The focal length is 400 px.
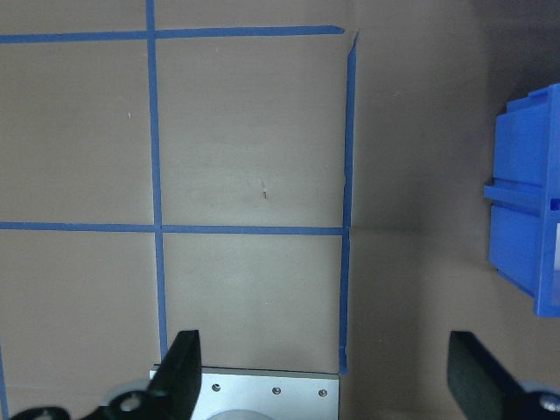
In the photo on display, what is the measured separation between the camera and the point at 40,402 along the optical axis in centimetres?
57.8

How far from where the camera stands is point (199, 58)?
48.9 centimetres

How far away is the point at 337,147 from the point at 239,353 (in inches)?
11.74

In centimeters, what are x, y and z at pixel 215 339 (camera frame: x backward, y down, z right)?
(-54.1, 17.3, -9.1)

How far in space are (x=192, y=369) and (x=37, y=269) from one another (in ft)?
1.698

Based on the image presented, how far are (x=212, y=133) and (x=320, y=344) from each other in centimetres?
30.4

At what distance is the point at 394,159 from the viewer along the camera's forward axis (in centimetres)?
48.6

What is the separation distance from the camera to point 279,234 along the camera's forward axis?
20.15 inches

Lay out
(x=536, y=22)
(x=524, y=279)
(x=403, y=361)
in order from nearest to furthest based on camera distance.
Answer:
(x=524, y=279) < (x=536, y=22) < (x=403, y=361)

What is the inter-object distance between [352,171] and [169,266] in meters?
0.266

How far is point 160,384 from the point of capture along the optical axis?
0.359ft

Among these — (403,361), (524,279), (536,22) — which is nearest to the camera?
(524,279)

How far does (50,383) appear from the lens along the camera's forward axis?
573 millimetres

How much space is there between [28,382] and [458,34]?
2.389ft

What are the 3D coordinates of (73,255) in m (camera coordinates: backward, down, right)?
(-0.541, 0.060, -0.281)

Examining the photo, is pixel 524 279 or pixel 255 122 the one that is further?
pixel 255 122

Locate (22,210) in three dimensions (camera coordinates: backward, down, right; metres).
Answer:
(-0.538, 0.000, -0.348)

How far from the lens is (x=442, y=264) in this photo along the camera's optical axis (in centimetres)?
49.9

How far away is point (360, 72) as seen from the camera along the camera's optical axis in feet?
1.558

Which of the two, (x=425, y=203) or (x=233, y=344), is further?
(x=233, y=344)

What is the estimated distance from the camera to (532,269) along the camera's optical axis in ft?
1.255

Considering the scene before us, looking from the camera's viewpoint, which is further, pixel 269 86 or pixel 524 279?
pixel 269 86

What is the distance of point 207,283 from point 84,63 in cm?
31.7
